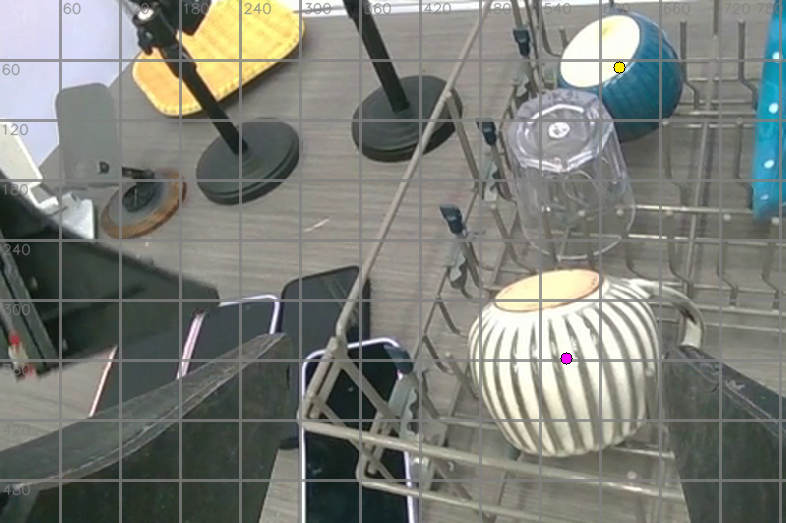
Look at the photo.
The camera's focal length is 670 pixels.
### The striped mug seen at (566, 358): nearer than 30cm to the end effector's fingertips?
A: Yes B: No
A

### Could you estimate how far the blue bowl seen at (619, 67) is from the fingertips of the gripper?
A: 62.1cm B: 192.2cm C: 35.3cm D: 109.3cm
C

